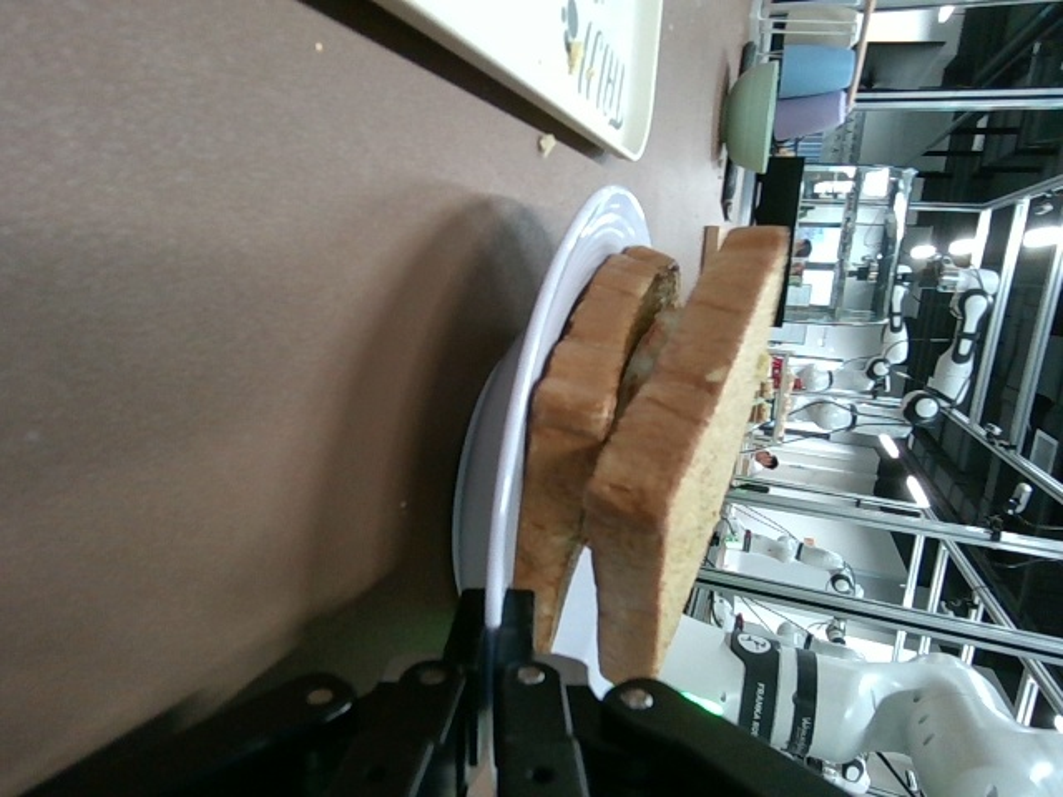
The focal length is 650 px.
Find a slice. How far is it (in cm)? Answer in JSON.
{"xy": [666, 464], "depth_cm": 14.2}
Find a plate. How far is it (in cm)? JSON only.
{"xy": [610, 223], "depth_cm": 19.9}
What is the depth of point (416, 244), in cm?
16.1
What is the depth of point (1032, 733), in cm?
64.1
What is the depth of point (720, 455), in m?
0.186
